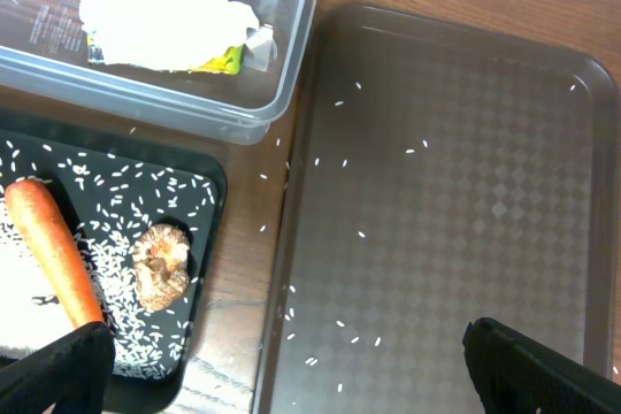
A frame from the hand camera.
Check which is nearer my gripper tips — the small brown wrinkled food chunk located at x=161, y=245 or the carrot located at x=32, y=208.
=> small brown wrinkled food chunk
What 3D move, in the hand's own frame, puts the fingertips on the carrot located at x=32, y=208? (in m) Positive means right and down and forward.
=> (-0.184, 0.045, 0.166)
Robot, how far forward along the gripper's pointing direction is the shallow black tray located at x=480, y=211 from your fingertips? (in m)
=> 0.227
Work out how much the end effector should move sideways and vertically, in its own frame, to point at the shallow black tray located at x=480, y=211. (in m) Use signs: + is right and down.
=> (0.170, 0.077)
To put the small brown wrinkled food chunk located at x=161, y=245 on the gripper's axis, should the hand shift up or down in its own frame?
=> down
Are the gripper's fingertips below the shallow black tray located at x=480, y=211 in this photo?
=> yes
